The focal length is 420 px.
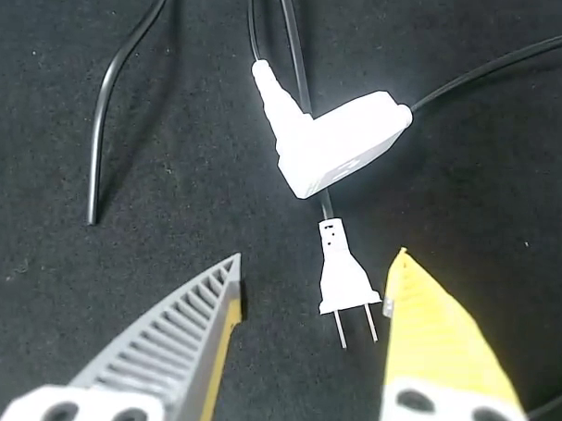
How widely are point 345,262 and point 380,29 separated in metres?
0.11

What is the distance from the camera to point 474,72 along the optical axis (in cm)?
19.3

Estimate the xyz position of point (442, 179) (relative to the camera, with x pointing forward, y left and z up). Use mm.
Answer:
(188, -71, 14)

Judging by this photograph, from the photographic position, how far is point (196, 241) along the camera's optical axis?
0.19 metres

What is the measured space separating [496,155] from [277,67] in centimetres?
10.6

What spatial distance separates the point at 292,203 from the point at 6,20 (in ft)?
0.56

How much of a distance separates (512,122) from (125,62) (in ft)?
0.59

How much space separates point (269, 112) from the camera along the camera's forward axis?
0.587 feet

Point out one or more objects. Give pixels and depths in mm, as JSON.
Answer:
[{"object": "little two-prong plug", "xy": [347, 283], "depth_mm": 177}, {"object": "bent white socket", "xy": [336, 147], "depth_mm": 165}]

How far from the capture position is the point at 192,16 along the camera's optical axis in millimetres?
202

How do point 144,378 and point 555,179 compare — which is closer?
point 144,378

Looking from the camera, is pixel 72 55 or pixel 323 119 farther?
pixel 72 55

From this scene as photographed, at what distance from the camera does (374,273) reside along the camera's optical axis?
18.4cm

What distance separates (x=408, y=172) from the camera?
189mm

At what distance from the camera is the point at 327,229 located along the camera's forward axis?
0.18 m

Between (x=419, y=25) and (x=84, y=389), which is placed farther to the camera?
(x=419, y=25)

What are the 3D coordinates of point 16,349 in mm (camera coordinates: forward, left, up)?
(185, 118, -62)

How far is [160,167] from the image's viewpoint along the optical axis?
0.19 m
